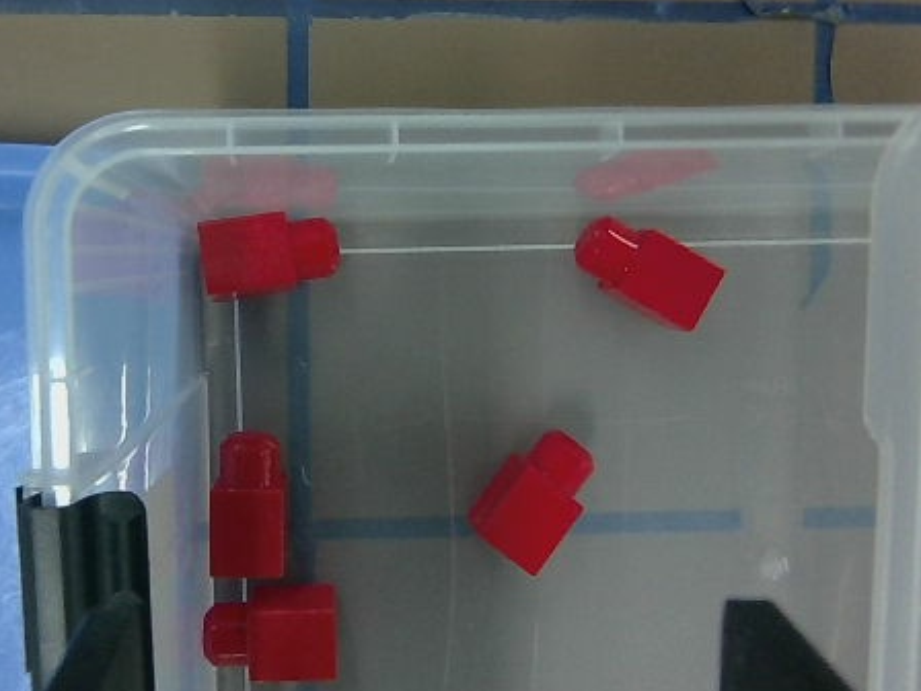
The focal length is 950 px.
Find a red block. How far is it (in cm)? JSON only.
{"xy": [278, 632], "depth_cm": 39.1}
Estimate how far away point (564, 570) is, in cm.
43.3
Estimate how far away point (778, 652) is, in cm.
12.6
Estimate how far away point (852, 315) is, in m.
0.434
